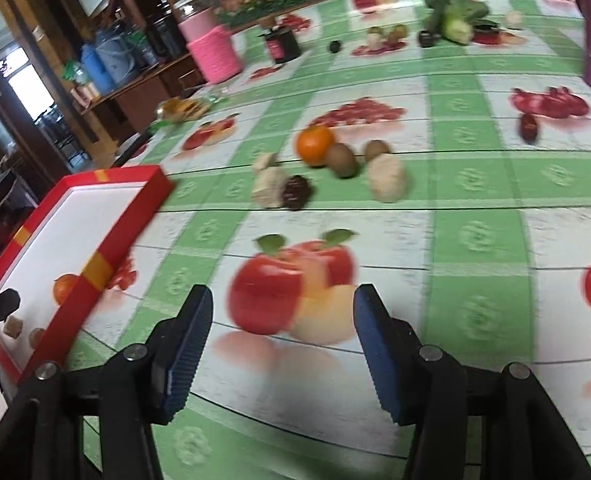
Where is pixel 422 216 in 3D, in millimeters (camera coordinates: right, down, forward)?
(77, -13, 182)

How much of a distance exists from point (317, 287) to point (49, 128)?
15.390 feet

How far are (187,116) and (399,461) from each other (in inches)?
19.63

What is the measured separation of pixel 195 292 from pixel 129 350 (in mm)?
35

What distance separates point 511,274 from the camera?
0.447ft

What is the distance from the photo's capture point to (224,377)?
0.159 metres

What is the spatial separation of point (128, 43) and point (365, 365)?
184.2 cm

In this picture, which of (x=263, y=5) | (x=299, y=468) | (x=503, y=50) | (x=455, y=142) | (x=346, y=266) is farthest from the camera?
(x=263, y=5)

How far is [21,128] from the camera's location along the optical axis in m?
2.411

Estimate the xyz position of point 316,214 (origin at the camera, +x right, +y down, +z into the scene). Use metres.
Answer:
(0.014, -0.017, 0.217)

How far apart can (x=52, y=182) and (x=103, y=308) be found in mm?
3881

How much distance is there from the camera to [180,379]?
0.249 feet

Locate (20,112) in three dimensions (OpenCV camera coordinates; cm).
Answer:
(-311.4, -136.7, 236.0)

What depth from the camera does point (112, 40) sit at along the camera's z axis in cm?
121.6

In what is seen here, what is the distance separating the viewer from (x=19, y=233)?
1.121 feet

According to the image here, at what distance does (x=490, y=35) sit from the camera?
0.326 metres

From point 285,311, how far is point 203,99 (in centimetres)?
42.6

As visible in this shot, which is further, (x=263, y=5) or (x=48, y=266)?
(x=263, y=5)

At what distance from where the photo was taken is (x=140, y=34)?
4.210 ft

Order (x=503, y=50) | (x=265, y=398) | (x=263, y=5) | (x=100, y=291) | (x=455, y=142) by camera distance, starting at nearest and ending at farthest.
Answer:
1. (x=265, y=398)
2. (x=455, y=142)
3. (x=100, y=291)
4. (x=503, y=50)
5. (x=263, y=5)

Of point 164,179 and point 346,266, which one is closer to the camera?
point 346,266

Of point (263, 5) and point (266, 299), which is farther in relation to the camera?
point (263, 5)

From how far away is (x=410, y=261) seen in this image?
0.546 feet
